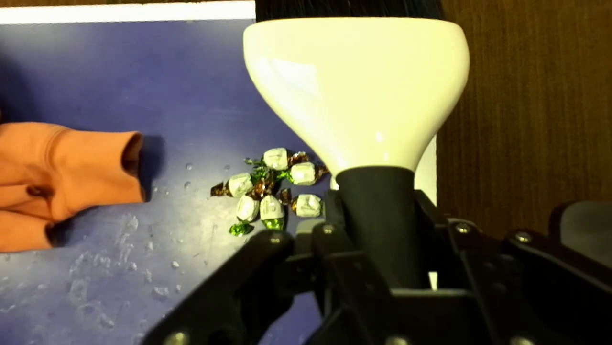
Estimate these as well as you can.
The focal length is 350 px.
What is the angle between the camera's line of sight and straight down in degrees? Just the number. 8
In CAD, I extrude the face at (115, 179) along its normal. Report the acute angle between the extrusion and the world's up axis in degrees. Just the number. 44
